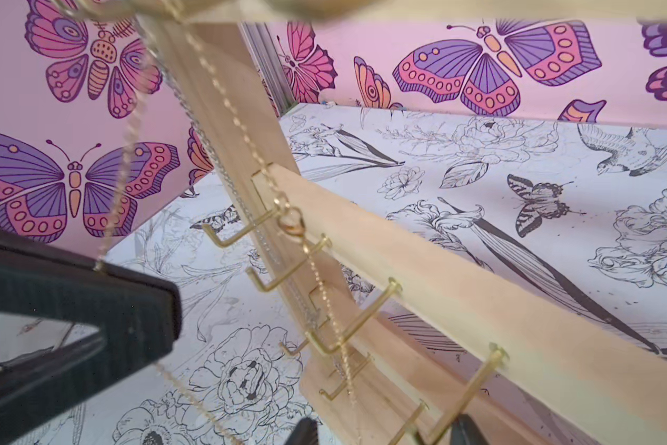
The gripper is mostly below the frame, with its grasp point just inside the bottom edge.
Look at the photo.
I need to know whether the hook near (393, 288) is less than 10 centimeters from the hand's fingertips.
yes
